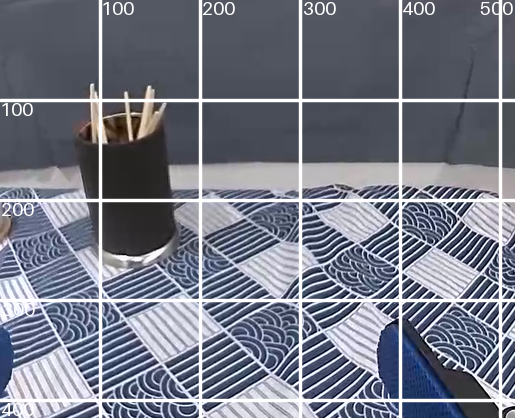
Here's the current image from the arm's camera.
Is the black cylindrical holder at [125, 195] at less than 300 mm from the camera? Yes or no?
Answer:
no
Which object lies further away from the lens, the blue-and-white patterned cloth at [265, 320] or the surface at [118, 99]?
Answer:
the surface at [118, 99]
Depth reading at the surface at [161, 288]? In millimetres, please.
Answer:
~513 mm
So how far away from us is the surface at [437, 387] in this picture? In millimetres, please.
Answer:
~88 mm
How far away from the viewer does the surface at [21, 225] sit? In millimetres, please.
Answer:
~612 mm
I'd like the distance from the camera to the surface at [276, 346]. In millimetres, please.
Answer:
~443 mm
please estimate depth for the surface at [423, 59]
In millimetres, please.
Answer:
~634 mm
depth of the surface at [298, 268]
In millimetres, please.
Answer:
~524 mm
